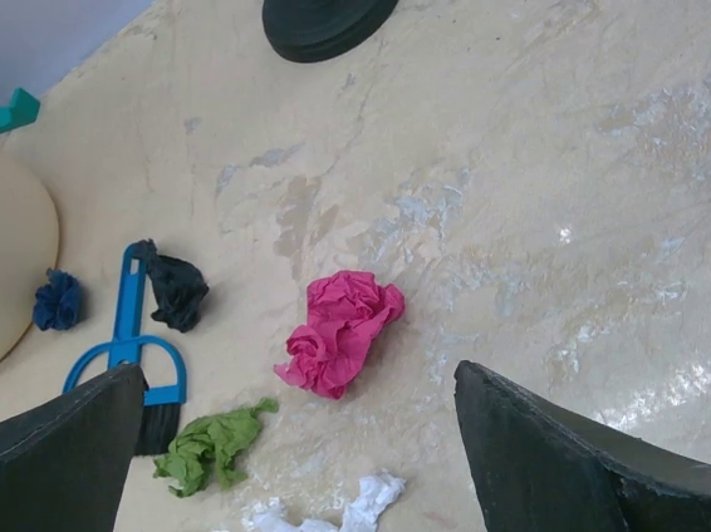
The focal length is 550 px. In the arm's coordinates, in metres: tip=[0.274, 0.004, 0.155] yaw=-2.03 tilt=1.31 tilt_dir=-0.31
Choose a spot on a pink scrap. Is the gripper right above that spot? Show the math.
Pink scrap: at (339, 330)
Where the gripper would land: (438, 478)
Error right in the image ≈ -0.033 m
Error up in the image ≈ 0.071 m
Image right, in the arm's axes = (cos(yaw), sin(yaw)) = (cos(-2.03), sin(-2.03)) = (-0.443, -0.896)
Image up, in the arm's axes = (-sin(yaw), cos(yaw)) = (0.896, -0.443)
Move = error right × image right + error up × image up = -0.033 × (-0.443, -0.896) + 0.071 × (0.896, -0.443) = (0.078, -0.002) m
Goal = tip + move = (0.274, 0.004) + (0.078, -0.002) = (0.352, 0.002) m
Length of the move = √(0.078² + (-0.002)²) = 0.078 m
Lined up (within 0.02 m)? 0.078 ≥ 0.02, so no
